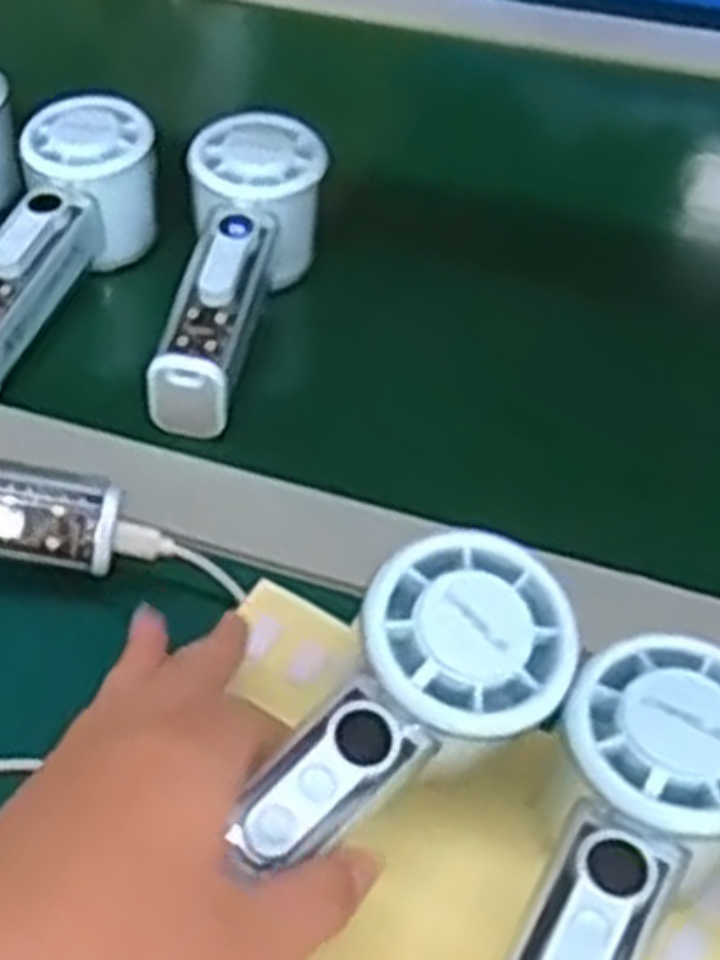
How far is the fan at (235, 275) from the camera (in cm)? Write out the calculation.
Edges: (267, 111), (205, 440)
Actual size ≈ 14.1 cm
Size in the image = √((267 − 205)² + (440 − 111)²) = 335 px
Focal length ≈ 1310 px
Distance from the camera = focal length × actual size ÷ size in the image = 1310 × 14.1 ÷ 335 = 55.1 cm
